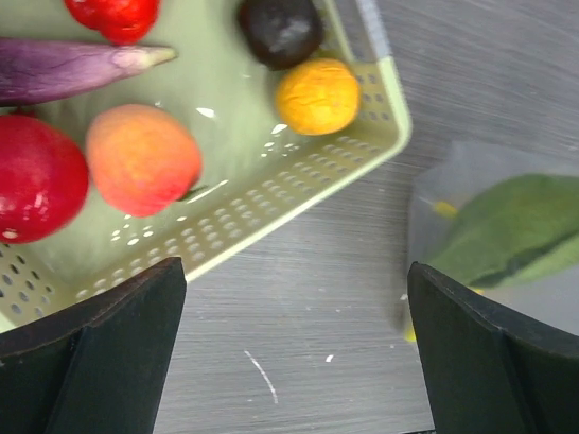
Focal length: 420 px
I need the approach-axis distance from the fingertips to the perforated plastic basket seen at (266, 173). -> 17.3 cm
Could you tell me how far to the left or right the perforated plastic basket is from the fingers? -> left 2.8 cm
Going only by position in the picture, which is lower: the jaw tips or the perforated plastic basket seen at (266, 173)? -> the jaw tips
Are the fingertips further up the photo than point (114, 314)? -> yes
